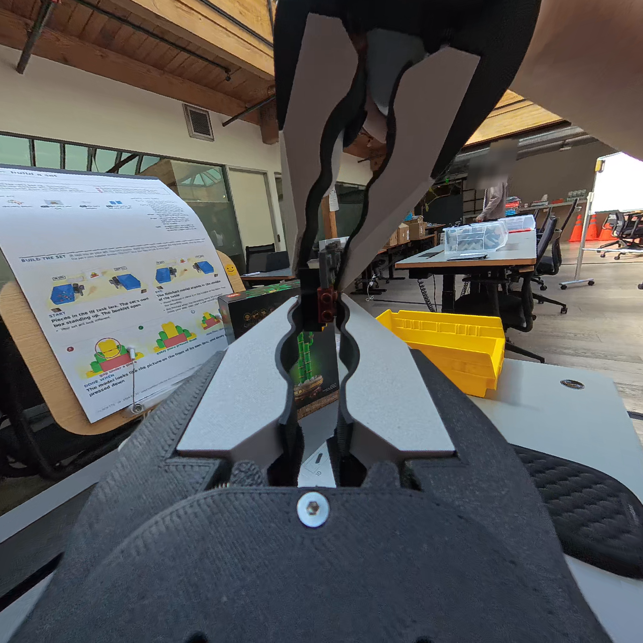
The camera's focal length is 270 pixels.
The depth at the spot at pixel [110, 102] is 3.26 metres.
Of the spot at pixel [480, 345] and the spot at pixel [512, 222], the camera is farther from the spot at pixel [512, 222].
The distance between the lens and the spot at pixel [15, 61] is 2.64 metres.
The spot at pixel [36, 31] appears at a camera distance of 2.24 metres.
The 3D distance between the spot at pixel [480, 345] and the spot at pixel [36, 31] comes to 4.02 metres.
In the real scene, the spot at pixel [110, 102] and the spot at pixel [512, 222] are separated by 5.13 metres, point to point.
The depth at the spot at pixel [337, 492] is 0.05 metres.
